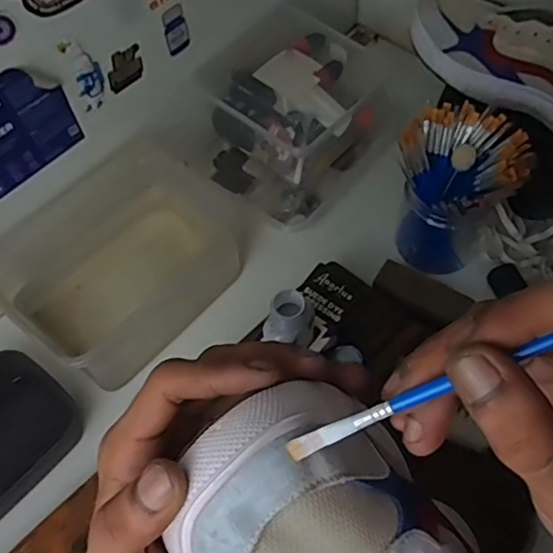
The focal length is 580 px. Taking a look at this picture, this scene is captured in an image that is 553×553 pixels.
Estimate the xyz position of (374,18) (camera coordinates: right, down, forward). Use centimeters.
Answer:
(13.6, -35.3, 80.2)

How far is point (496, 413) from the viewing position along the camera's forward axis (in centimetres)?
15.9

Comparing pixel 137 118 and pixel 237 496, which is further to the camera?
pixel 137 118

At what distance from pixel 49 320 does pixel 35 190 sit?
0.131m

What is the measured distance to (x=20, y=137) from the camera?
1.701 feet

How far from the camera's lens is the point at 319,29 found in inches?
25.78

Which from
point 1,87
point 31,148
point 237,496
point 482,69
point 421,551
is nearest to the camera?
point 237,496

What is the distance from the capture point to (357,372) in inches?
10.29

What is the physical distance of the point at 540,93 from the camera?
570mm

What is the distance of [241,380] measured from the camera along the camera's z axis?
0.732 ft

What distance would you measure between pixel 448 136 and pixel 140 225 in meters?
0.328

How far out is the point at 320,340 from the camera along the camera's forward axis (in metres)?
0.493

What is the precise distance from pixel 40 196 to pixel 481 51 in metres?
0.458

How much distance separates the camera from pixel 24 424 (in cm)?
55.3

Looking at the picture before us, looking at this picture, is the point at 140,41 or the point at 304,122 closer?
the point at 140,41

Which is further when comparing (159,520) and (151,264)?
(151,264)

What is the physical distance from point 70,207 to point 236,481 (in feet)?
1.502

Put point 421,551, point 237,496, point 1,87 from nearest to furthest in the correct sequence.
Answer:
point 237,496, point 421,551, point 1,87

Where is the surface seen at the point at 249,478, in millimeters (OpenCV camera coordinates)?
(-9, 69, 196)

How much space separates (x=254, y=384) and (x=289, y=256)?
0.419 m

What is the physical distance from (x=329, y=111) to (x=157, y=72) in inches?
6.85

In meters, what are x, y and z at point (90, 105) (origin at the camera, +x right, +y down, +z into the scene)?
(-0.168, -0.155, 0.550)

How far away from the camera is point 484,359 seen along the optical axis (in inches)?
6.40
